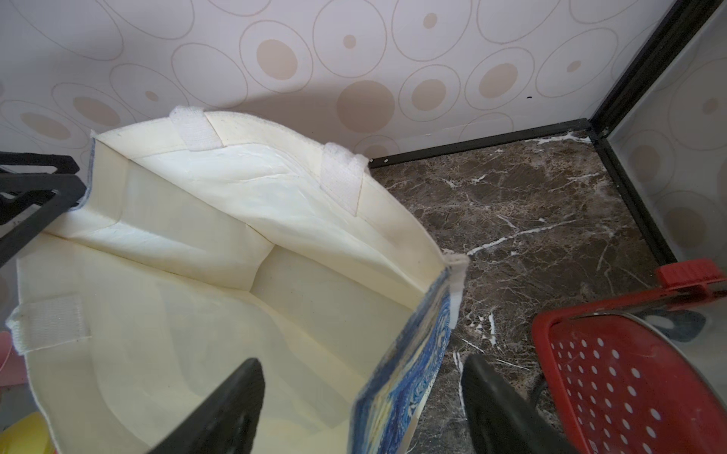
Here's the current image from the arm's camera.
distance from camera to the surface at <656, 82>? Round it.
Approximately 39 centimetres.

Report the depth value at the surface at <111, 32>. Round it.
33 centimetres or so.

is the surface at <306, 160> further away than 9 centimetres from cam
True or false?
true

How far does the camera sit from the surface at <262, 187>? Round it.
The camera is 26 centimetres from the surface at <262, 187>.

